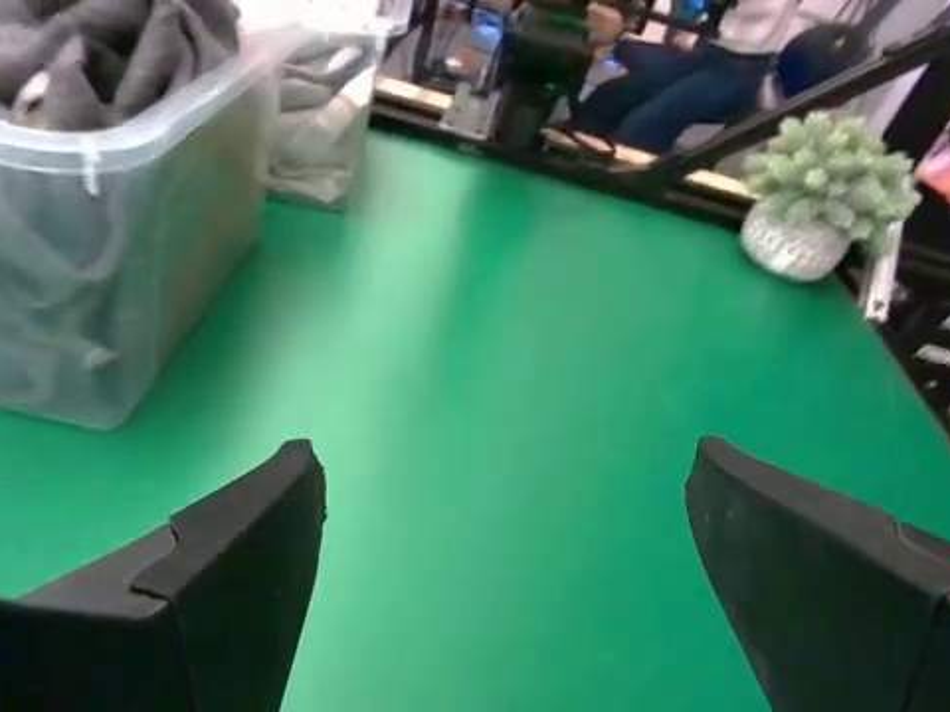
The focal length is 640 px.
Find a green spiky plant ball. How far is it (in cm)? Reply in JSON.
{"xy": [828, 178], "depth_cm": 64.5}
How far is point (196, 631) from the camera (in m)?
0.06
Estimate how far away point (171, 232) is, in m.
0.32
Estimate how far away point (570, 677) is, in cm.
29.8
